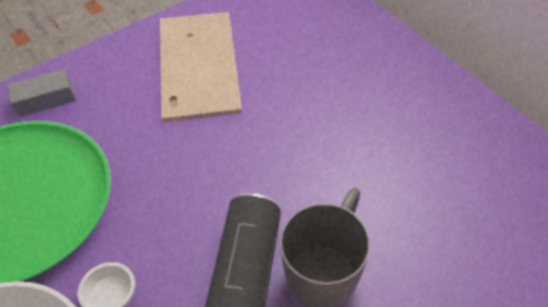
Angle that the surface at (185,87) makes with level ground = 0 deg
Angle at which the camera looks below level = 53 deg
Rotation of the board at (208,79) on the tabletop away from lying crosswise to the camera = 83 deg
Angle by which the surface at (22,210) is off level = 0 deg
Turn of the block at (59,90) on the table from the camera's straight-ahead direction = 71 deg
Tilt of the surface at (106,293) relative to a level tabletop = 0 deg
